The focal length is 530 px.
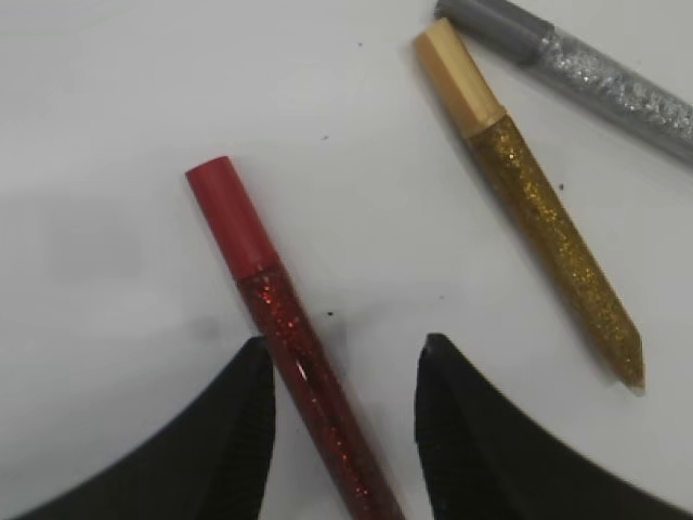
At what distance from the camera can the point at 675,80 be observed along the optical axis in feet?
0.573

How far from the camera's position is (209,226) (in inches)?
5.66

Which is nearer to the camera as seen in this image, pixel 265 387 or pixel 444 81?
pixel 265 387

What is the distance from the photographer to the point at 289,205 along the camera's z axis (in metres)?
0.153

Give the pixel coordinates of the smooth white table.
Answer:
(131, 130)

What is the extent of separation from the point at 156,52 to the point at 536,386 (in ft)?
0.497

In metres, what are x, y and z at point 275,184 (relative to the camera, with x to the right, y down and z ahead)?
(-0.021, -0.016, 0.152)

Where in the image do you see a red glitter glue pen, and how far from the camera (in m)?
(287, 337), 0.143 m

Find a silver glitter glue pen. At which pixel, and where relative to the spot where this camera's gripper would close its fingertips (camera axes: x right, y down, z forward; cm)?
(569, 70), offset (6.5, -7.4, 3.4)

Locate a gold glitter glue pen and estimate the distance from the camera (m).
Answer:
[531, 199], 0.155 m

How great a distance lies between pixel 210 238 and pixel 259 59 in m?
0.052

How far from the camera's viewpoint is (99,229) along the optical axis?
5.64 inches

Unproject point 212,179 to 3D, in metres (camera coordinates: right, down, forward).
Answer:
(-0.035, -0.016, 0.138)

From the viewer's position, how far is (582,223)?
17.2 cm

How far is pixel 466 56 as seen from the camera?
0.149m

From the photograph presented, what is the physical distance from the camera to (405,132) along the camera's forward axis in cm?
15.8

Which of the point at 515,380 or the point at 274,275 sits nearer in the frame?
the point at 274,275

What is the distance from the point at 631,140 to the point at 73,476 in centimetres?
19.4

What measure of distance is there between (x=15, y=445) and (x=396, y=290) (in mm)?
112

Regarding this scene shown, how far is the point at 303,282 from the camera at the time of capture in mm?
155

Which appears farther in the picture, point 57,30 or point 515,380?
point 515,380
